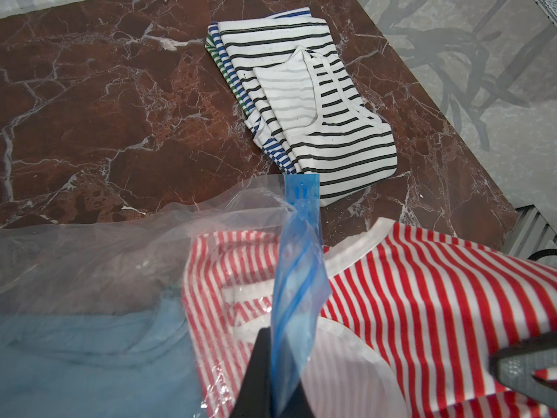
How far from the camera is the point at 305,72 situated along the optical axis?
39.2 centimetres

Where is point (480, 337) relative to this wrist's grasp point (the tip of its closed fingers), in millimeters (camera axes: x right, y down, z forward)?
(122, 21, 47)

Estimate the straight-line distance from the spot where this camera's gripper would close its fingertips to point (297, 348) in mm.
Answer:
13

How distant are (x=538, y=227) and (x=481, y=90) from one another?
30.5 cm

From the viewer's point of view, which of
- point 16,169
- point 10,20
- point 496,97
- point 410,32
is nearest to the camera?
point 16,169

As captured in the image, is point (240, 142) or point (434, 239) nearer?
point (434, 239)

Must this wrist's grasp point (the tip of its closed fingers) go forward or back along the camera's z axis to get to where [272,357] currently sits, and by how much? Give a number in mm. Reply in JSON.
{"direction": "back", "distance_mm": 17}

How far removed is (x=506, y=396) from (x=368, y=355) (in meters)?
0.08

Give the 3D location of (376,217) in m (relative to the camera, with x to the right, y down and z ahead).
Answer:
(0.159, 0.014, 0.390)

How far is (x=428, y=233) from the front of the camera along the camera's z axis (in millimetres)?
194

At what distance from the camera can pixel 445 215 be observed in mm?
443

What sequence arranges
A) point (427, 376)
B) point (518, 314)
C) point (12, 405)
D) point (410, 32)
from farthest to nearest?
point (410, 32)
point (12, 405)
point (427, 376)
point (518, 314)

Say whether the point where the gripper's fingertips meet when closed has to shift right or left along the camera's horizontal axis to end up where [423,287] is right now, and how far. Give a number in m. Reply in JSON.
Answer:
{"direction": "right", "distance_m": 0.102}

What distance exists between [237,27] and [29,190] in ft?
1.10

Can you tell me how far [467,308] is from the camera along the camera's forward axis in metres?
0.15

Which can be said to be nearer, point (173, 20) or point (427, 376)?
point (427, 376)

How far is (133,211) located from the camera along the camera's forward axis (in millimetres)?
276

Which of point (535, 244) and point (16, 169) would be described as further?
point (535, 244)

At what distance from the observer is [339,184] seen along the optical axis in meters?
0.35

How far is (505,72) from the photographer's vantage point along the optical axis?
462 millimetres

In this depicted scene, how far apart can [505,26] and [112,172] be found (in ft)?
2.25

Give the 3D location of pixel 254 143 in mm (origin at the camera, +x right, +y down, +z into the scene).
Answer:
(-37, -92, 352)

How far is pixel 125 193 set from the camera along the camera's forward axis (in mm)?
278

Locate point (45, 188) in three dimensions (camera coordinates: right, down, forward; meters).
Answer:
(-0.261, -0.021, 0.253)

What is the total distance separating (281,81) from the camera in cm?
36.7

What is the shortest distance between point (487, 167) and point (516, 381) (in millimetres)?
593

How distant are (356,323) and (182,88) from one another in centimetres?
35.3
